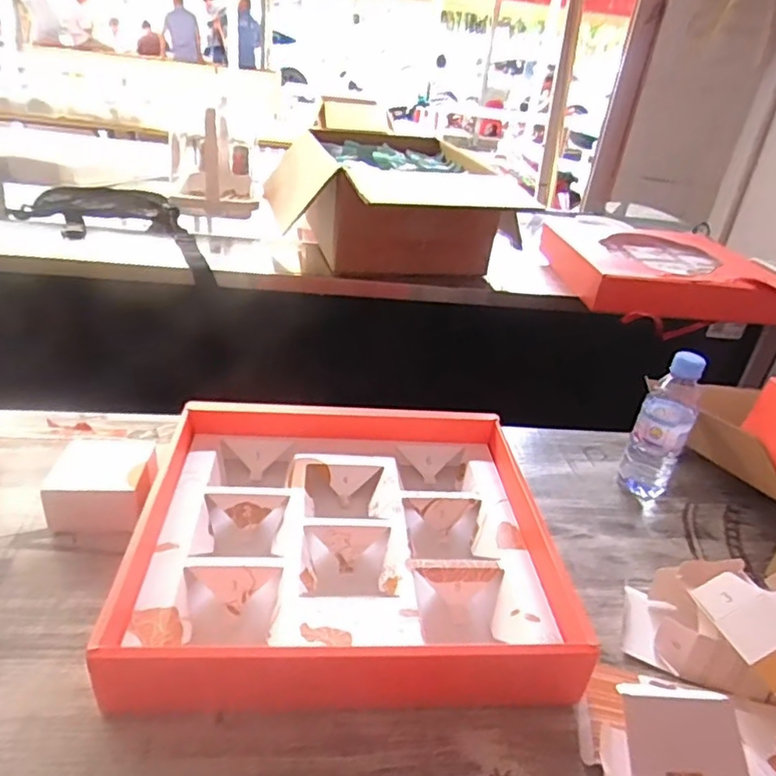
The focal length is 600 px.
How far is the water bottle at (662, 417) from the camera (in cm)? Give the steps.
Opposite edges: (694, 352), (633, 495)
Real span ≈ 18.5 cm
Span in the image = √((694 - 633)² + (495 - 352)²) = 155 px
Distance = focal length · real span / span in the image = 600 · 18.5 / 155 = 71.6 cm
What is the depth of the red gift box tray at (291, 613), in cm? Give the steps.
Opposite edges: (87, 649), (596, 636)
Real span ≈ 50.8 cm
Span in the image = √((596 - 87)² + (649 - 636)²) = 509 px
Distance = focal length · real span / span in the image = 600 · 50.8 / 509 = 59.9 cm
